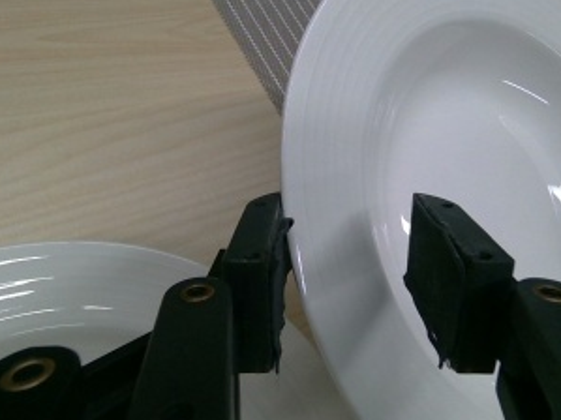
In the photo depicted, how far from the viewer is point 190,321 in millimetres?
65

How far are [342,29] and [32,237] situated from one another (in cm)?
16.4

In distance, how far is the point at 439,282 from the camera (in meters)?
0.08

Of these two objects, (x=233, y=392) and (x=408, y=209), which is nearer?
(x=233, y=392)

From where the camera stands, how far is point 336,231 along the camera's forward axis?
9.8 centimetres

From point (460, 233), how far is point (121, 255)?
12.4 centimetres

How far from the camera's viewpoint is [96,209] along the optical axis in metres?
0.21

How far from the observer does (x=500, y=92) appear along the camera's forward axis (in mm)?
172

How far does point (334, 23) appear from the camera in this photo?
109 mm

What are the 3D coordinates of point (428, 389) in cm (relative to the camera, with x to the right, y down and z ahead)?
(3.4, 4.1, 9.0)

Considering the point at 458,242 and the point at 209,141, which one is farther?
the point at 209,141

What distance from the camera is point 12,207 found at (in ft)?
0.64

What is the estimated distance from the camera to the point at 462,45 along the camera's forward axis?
0.16m

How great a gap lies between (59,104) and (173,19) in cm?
10.4

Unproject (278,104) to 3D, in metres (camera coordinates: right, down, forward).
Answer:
(-0.001, -0.073, 0.279)

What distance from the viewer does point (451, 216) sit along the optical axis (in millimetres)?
86

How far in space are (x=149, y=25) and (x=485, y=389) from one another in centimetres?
27.8

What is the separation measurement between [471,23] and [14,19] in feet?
0.80

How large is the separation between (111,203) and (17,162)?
0.05 m

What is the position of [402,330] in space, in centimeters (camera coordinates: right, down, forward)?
(2.9, 2.9, 9.5)

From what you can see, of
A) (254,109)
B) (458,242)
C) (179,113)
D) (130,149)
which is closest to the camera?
(458,242)

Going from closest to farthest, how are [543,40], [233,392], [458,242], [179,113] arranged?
1. [233,392]
2. [458,242]
3. [543,40]
4. [179,113]
